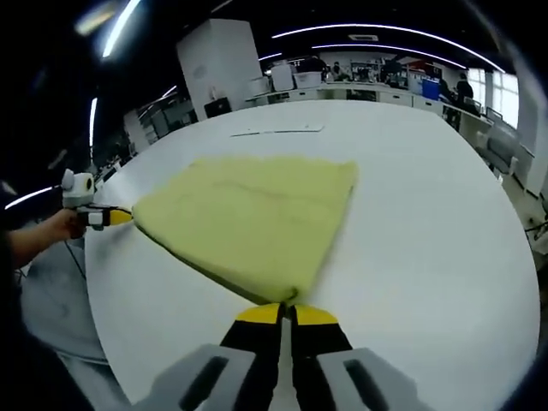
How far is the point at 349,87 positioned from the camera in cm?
166.2

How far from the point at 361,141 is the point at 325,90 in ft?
7.714

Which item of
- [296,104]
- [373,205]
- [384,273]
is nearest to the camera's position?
[384,273]

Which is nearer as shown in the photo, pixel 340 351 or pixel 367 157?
pixel 340 351

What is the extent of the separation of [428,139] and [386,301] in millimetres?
414

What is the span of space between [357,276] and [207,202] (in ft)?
0.648

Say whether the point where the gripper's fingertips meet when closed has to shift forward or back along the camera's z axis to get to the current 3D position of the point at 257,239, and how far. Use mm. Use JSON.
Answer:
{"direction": "forward", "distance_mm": 33}

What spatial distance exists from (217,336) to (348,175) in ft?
0.749

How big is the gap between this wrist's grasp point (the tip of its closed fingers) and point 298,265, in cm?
2.2

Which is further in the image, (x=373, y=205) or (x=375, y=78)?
(x=375, y=78)

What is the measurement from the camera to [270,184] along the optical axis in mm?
219

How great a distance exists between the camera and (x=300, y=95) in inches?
74.88

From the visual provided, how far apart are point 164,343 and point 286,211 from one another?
17.8 cm

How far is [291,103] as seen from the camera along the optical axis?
0.790 m

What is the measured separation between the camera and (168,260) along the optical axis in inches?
7.08

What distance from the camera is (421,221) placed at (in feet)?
0.474

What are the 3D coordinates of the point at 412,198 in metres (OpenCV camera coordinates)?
(0.152, -0.025, 0.172)

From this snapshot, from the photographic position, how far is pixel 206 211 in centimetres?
21.2

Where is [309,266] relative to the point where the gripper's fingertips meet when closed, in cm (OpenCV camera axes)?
(0.9, -2.0, 0.5)

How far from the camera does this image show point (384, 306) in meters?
0.104

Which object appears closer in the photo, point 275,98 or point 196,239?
point 196,239

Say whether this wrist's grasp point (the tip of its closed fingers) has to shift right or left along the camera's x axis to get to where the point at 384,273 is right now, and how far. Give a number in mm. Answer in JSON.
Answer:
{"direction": "right", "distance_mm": 69}

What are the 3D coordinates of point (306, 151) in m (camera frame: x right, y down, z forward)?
(0.043, -0.124, 0.313)

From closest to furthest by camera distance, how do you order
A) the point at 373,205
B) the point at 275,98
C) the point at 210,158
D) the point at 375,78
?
the point at 373,205 < the point at 210,158 < the point at 275,98 < the point at 375,78

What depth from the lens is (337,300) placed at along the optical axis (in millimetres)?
119

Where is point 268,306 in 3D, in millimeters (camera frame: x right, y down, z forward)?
(-9, 53, 100)

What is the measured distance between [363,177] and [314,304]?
179mm
